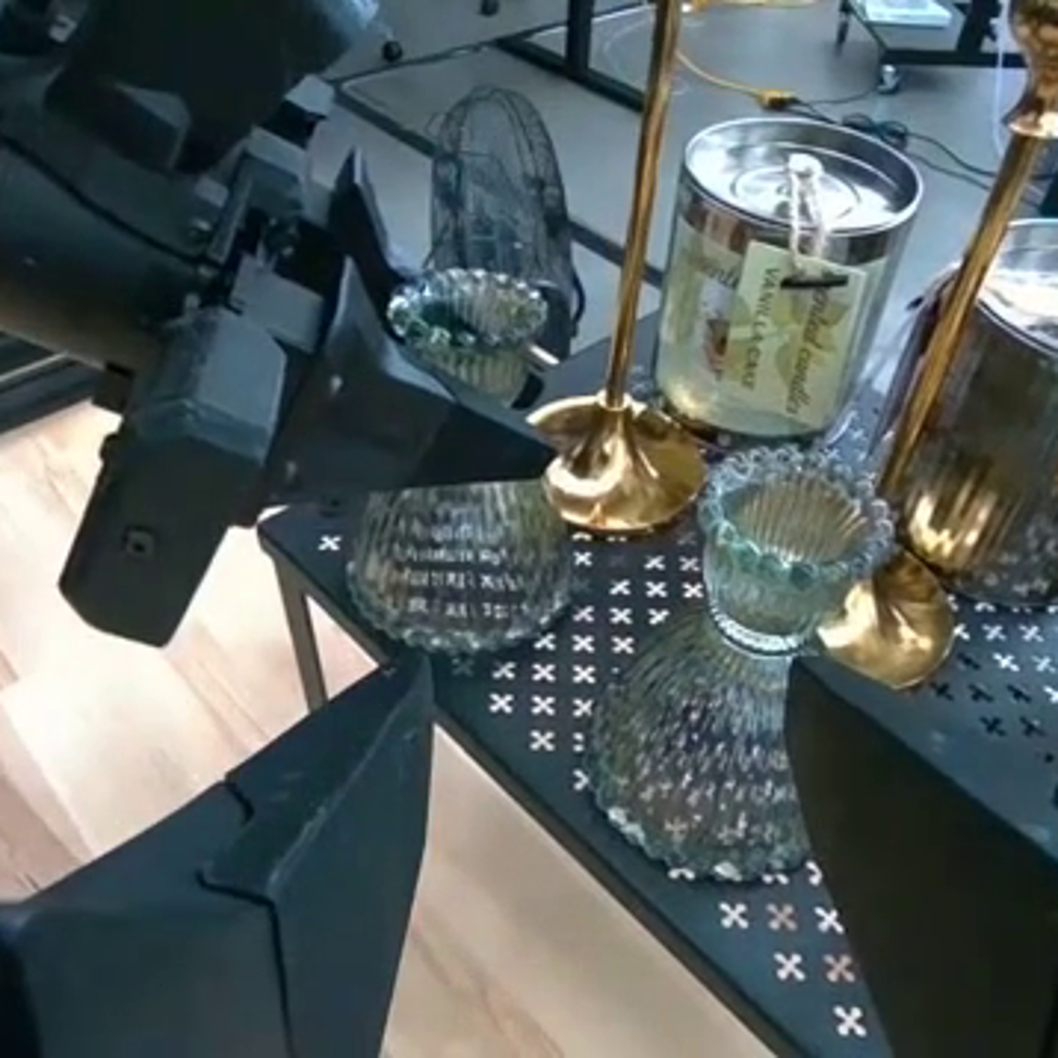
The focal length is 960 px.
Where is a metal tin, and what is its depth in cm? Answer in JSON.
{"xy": [796, 199], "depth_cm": 28.7}
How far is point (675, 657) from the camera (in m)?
0.225
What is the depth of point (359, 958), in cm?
7.6
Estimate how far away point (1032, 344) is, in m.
0.245
